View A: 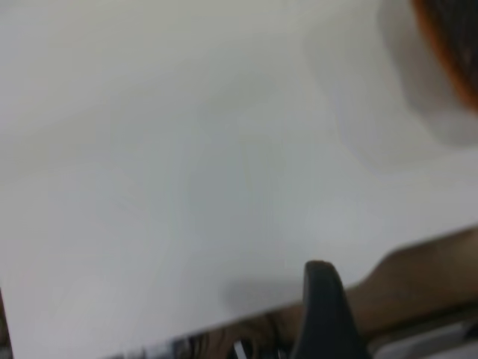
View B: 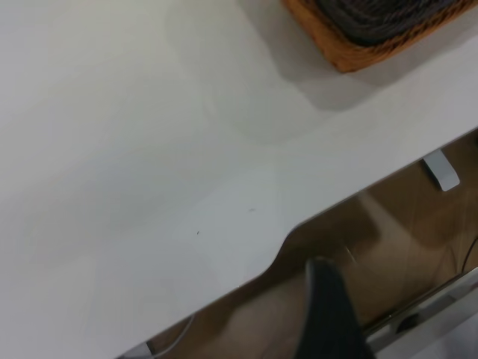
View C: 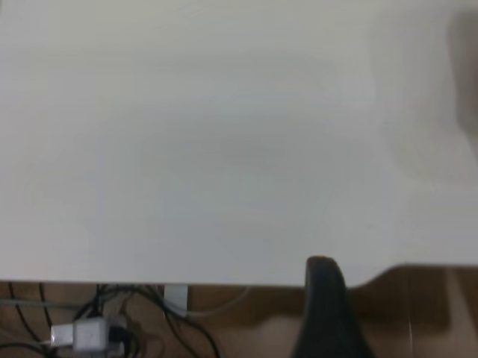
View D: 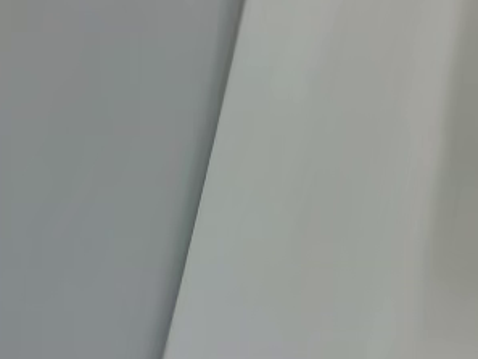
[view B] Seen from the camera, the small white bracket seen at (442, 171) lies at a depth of 52.6 inches.
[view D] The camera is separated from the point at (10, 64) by 25.9 inches.
